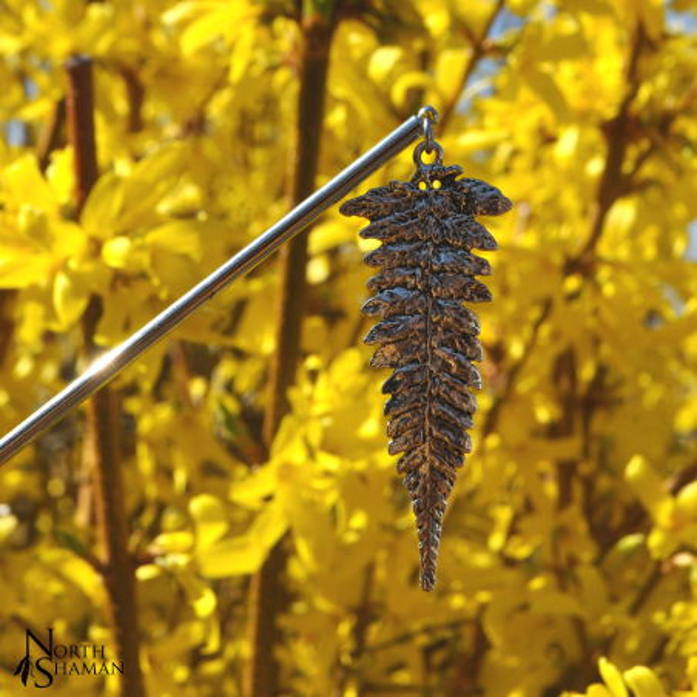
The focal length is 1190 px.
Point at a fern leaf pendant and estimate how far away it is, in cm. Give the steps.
Location: (427, 326)
Edges: (427, 588), (434, 144)
Size in the image = sqrt((434 - 427)**2 + (588 - 144)**2) = 444 px
Physical size ~ 5.4 cm
Distance = focal length * physical size / size in the image = 1190 * 5.4 / 444 = 14.5 cm
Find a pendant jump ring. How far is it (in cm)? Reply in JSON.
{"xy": [427, 125], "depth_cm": 14.9}
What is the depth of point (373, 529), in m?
0.197
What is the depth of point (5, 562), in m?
0.208
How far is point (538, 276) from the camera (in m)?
0.213
